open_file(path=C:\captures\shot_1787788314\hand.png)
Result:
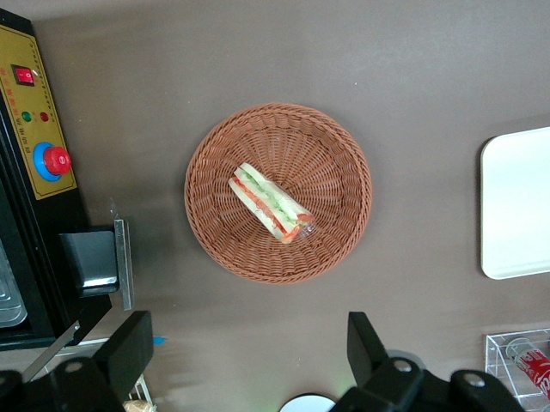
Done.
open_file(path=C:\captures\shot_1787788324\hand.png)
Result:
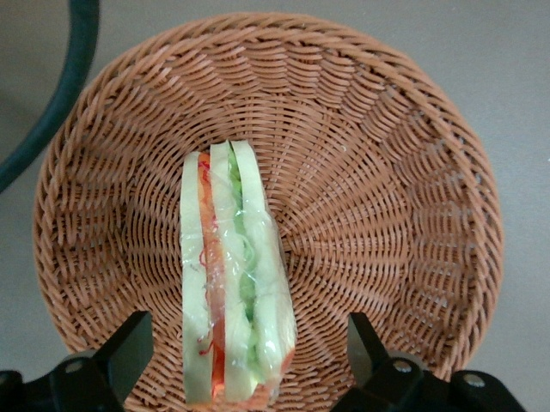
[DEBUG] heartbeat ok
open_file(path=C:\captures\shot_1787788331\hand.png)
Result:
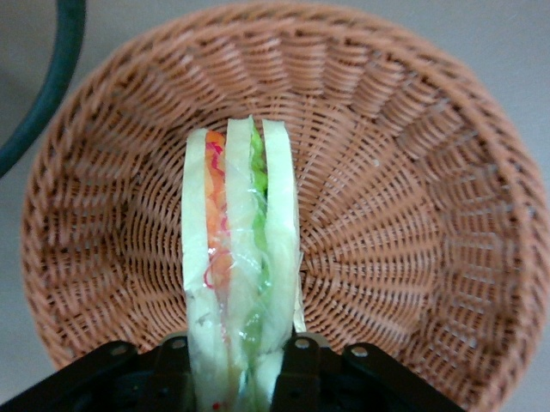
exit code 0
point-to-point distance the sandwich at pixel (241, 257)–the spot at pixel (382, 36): 5 in
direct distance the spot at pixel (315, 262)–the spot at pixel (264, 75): 5 in
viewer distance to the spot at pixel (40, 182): 7 in
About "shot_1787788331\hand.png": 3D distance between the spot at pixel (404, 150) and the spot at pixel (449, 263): 3 in
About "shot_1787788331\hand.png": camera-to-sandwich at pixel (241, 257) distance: 5 in
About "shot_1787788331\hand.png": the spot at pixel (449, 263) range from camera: 8 in
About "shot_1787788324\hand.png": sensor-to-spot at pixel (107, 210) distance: 10 in
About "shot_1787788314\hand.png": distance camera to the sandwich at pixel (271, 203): 19 in
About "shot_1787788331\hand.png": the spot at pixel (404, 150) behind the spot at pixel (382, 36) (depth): 2 in
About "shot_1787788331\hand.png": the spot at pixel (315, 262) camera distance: 9 in
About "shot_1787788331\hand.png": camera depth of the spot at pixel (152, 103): 7 in
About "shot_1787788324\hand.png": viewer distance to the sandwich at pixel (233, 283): 6 in
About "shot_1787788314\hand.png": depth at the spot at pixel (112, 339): 5 in
